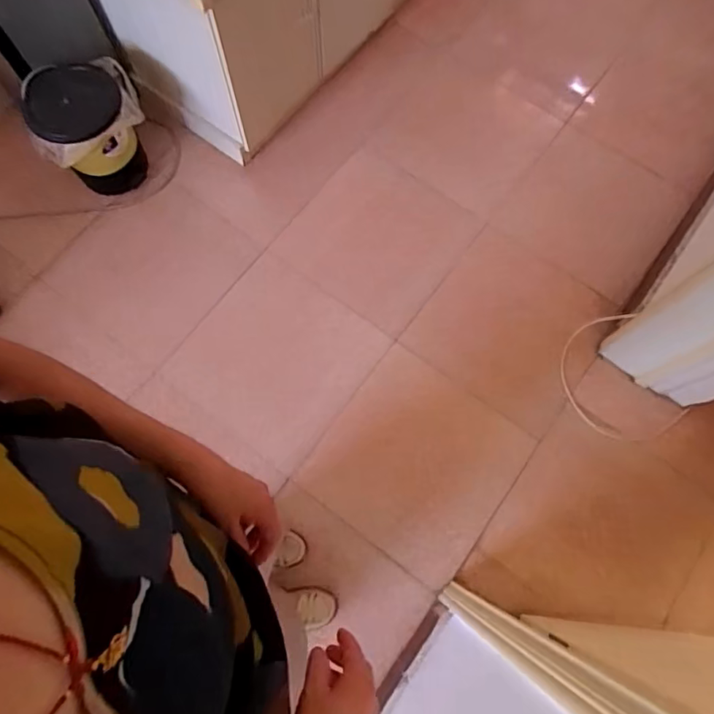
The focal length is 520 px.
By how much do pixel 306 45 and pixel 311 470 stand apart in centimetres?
118.3

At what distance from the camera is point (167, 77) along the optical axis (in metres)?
1.57

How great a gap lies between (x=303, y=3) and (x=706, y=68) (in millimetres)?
1521

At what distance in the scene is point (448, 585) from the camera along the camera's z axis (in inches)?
51.96

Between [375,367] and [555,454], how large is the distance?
556mm

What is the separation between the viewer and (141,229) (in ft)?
5.37

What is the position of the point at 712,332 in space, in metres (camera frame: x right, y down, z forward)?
(0.805, -0.055, 1.168)

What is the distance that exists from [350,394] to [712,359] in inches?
36.37

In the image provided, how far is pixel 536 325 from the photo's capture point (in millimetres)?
1533

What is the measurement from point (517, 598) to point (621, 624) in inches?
10.28

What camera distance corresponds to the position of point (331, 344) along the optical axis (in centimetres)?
157.4

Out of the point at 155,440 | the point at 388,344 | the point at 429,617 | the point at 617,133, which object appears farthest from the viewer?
the point at 617,133

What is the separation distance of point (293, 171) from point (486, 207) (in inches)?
25.54

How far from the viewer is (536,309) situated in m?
1.56

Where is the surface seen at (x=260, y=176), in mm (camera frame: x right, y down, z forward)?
(-315, -593, 1694)

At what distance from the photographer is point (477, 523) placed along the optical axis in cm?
135.6

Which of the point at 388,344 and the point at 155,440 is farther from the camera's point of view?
the point at 388,344

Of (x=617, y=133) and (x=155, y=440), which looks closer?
(x=155, y=440)

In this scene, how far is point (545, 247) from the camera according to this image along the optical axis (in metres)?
1.69

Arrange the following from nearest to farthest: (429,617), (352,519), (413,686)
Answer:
(413,686) < (429,617) < (352,519)

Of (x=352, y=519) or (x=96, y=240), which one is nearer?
(x=352, y=519)

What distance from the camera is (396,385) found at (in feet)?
4.95

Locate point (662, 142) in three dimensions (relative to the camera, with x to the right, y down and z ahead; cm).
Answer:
(111.0, -77.8, 187.5)
